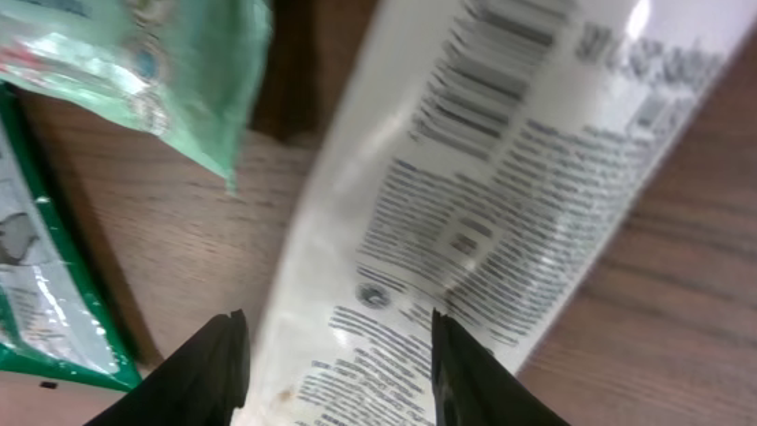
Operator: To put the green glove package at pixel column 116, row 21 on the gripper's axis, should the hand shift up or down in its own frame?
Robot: up
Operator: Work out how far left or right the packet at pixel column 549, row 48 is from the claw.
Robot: 1.1 inches right
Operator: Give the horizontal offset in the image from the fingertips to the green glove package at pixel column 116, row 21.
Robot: 2.1 inches left
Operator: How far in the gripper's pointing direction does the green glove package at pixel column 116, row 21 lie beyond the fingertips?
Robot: 1.7 inches
